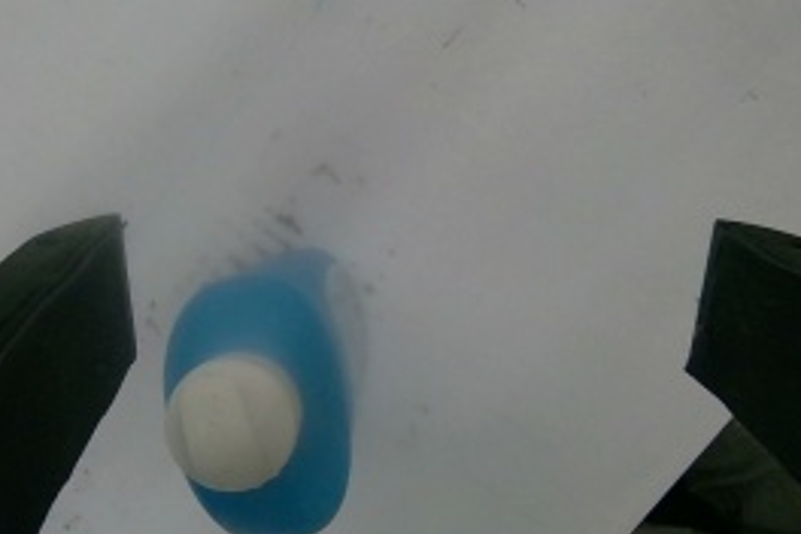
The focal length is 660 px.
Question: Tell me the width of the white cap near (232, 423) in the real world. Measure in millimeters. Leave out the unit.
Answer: 31

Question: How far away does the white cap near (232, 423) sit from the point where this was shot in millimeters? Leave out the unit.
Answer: 156

